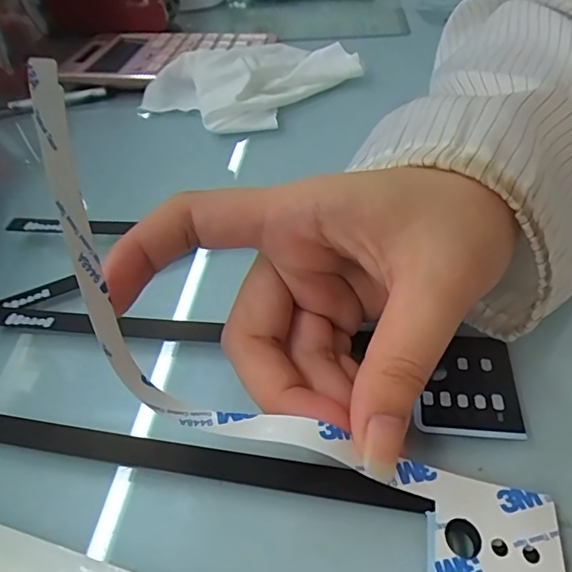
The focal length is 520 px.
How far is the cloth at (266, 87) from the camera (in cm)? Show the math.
Edges: (144, 94), (362, 74)
Real size ≈ 17.3 cm
Size in pixels = √((362 - 144)² + (94 - 74)²) = 219 px
Depth = focal length · real size / size in pixels = 520 · 17.3 / 219 = 41.1 cm
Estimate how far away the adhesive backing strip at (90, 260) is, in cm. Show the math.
Edges: (31, 58), (355, 468)
Real size ≈ 15.0 cm
Size in pixels = √((355 - 31)² + (468 - 58)²) = 523 px
Depth = focal length · real size / size in pixels = 520 · 15.0 / 523 = 14.9 cm
